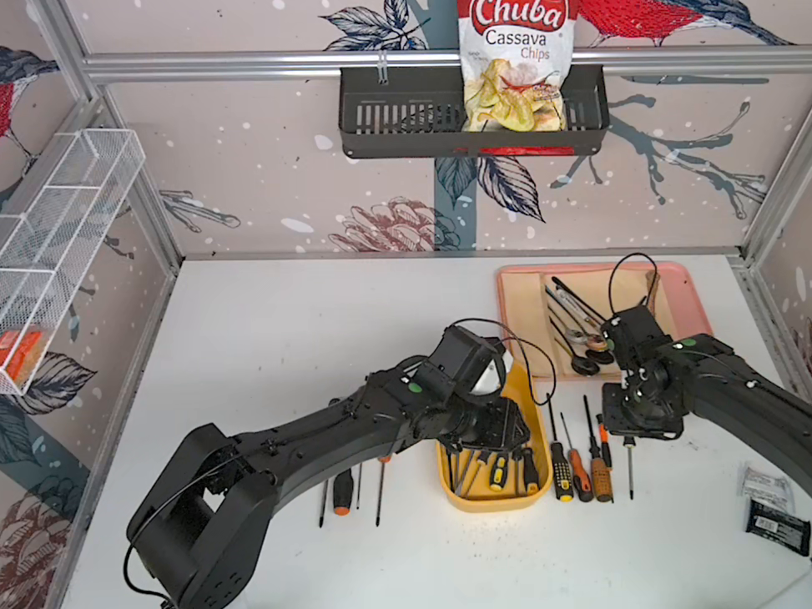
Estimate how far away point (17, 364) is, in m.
0.665
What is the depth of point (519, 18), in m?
0.830
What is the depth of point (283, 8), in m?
0.915
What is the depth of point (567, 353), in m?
1.072
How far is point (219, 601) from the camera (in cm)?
47.3
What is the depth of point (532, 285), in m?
1.172
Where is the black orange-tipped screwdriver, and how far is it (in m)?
(344, 487), 0.895 m
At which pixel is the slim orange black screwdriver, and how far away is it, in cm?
(579, 476), 91.2 cm
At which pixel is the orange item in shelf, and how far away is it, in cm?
(16, 352), 65.2 cm
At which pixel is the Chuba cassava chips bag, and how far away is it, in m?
(517, 22), 0.830 m
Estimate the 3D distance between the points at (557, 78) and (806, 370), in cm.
70.8
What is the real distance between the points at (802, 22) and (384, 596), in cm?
104.7
